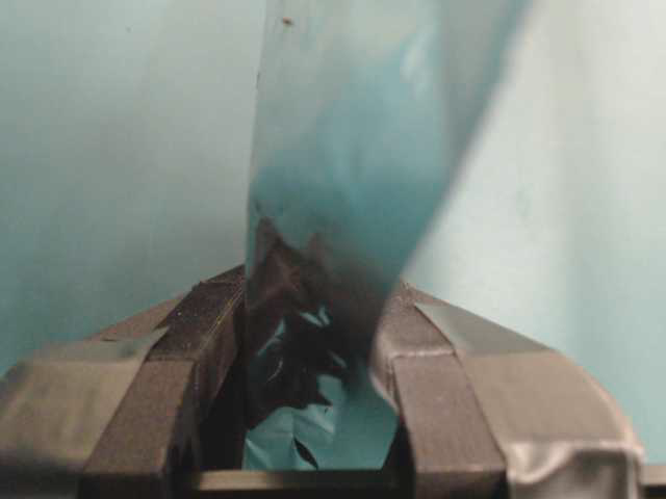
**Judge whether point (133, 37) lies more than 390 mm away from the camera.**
no

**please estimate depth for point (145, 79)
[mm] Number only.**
188

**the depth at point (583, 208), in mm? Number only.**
190

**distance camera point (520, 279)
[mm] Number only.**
173

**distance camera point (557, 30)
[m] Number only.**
0.231

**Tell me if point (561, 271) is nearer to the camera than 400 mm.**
yes

